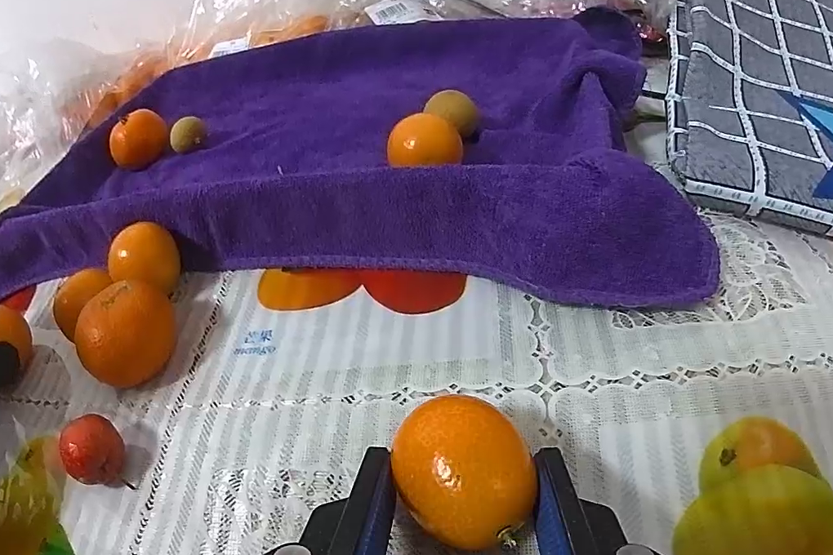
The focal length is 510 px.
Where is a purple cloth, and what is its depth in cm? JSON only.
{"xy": [545, 207], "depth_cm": 14.9}
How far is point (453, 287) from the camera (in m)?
0.174
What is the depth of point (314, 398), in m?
0.148
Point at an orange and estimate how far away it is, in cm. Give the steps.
Location: (460, 462)
Edge pixels: (408, 508), (521, 437)
Size in pixels = √((521 − 408)² + (508 − 437)²) = 133 px
Real size ≈ 2.9 cm
Depth = focal length × real size / size in pixels = 510 × 2.9 / 133 = 11.1 cm
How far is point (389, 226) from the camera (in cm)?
16.9
